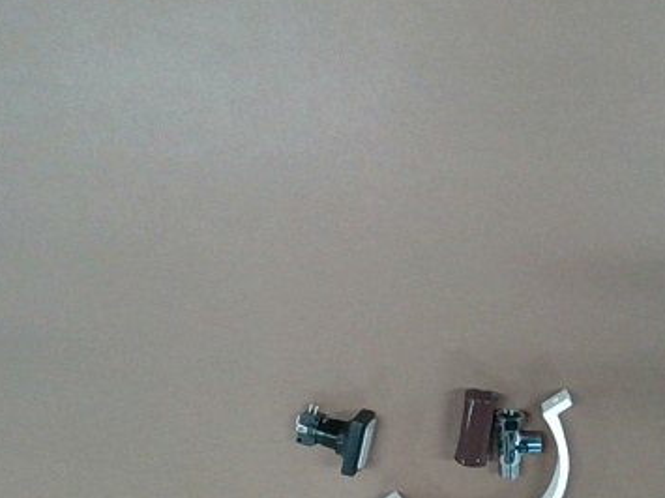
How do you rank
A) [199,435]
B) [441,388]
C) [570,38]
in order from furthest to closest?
[199,435]
[441,388]
[570,38]

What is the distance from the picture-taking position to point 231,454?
64.6cm

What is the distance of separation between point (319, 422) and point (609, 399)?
0.25 m

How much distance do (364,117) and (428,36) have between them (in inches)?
3.14

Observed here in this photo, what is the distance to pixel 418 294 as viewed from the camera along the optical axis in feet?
1.98

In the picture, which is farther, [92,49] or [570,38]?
[92,49]

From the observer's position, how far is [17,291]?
2.155 feet

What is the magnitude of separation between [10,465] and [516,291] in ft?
1.55

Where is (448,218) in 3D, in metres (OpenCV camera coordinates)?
(0.096, -0.025, 0.592)

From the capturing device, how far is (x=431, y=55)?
0.58 m

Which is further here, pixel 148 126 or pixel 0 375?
pixel 0 375

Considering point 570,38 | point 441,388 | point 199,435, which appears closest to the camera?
point 570,38

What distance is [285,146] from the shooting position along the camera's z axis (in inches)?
23.87

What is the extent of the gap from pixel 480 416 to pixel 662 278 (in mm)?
190

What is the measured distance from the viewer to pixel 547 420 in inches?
22.88

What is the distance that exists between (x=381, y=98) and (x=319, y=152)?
0.216 ft

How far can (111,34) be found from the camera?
0.62 meters

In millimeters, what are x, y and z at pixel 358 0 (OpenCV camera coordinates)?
(22, -192, 583)

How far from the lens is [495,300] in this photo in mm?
593

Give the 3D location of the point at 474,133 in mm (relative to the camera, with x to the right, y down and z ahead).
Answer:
(115, -92, 580)

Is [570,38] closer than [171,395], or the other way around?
[570,38]

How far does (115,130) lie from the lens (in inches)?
24.68

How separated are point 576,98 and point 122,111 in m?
0.36
